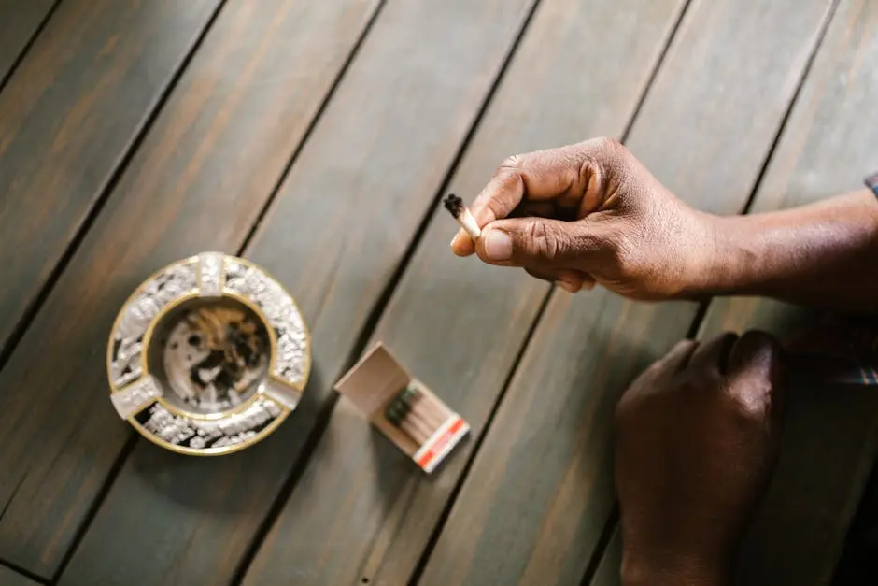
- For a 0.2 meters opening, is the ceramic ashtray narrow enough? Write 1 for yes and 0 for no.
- 1
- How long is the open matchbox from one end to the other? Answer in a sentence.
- The physical length of the open matchbox comes to roughly 0.084 meters.
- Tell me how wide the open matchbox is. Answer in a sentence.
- To grasp the open matchbox, the gripper must open about 0.041 meters.
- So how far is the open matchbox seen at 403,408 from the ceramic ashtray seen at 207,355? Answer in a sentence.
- Taking depth into account, the open matchbox seen at 403,408 and the ceramic ashtray seen at 207,355 are 0.132 meters apart.
